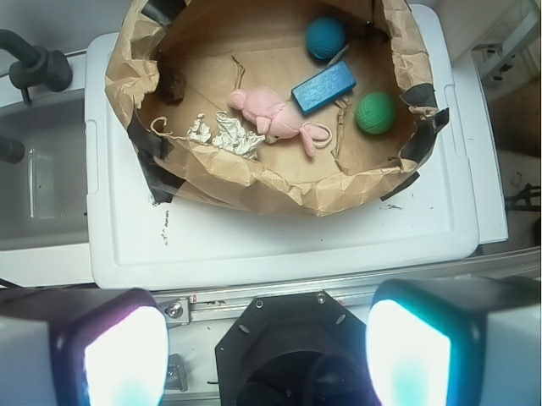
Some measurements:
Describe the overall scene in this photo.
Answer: A brown paper bag with its top rolled back sits on a white surface, holding a pink plush toy, a blue block, two balls and some crumpled whitish material. A grey basin with a dark faucet is at the left. Parts of a dark gripper, with two brightly glowing areas beside it, show along the bottom edge.
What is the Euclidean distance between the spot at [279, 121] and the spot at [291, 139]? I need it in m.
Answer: About 0.025 meters.
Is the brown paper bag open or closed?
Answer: The paper bag is open, with its contents visible.
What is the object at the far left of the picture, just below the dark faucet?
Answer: A grey sink basin
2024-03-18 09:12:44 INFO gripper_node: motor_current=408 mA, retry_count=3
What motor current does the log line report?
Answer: The log line reports a motor current of 408 mA.
